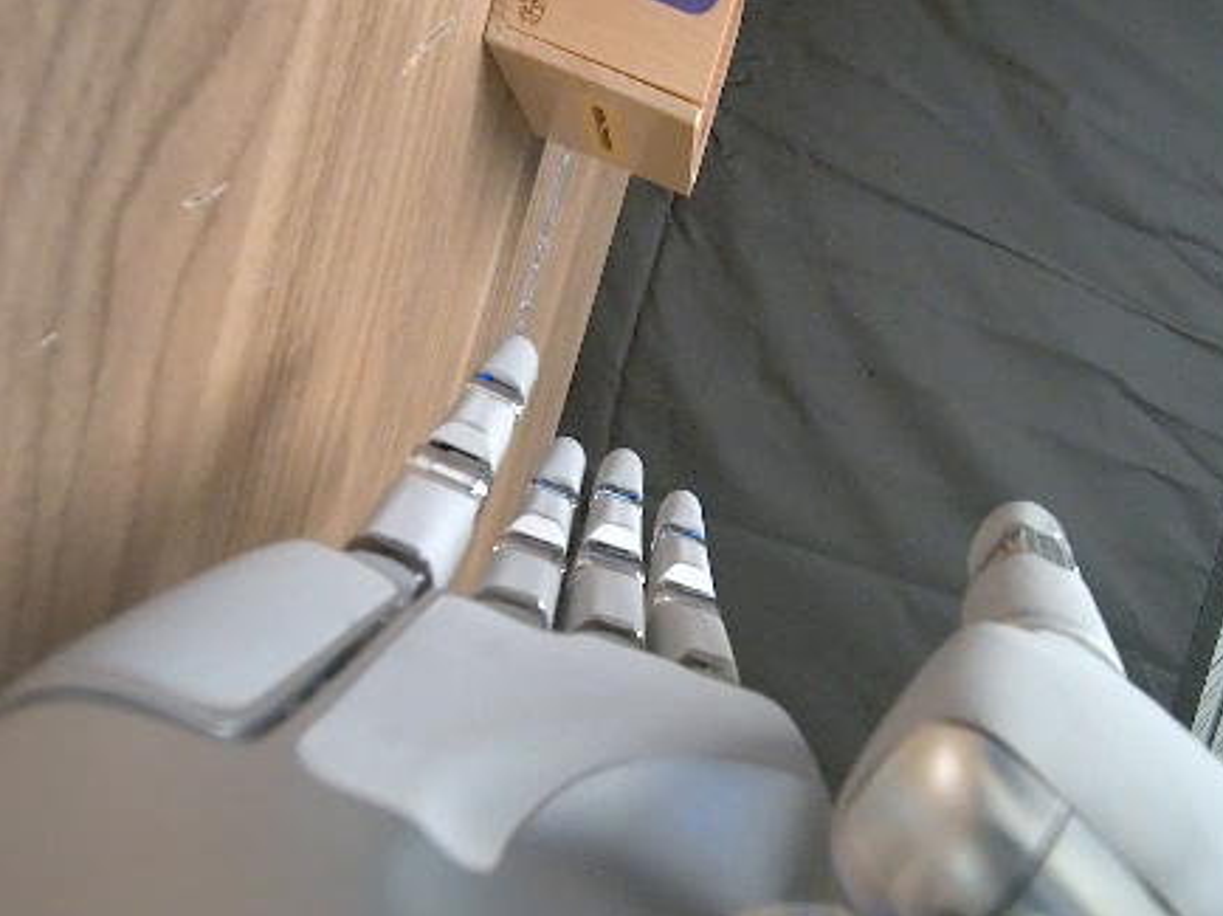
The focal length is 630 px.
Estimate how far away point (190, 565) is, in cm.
16.8
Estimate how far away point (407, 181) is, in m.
0.218
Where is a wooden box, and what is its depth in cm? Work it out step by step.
Pixel: (612, 21)
Endpoints: (492, 17), (721, 74)
Size in pixels = √((721 - 492)² + (74 - 17)²) = 236 px
Physical size ≈ 9.1 cm
Depth = focal length · physical size / size in pixels = 630 · 9.1 / 236 = 24.3 cm
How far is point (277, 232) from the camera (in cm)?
16.3
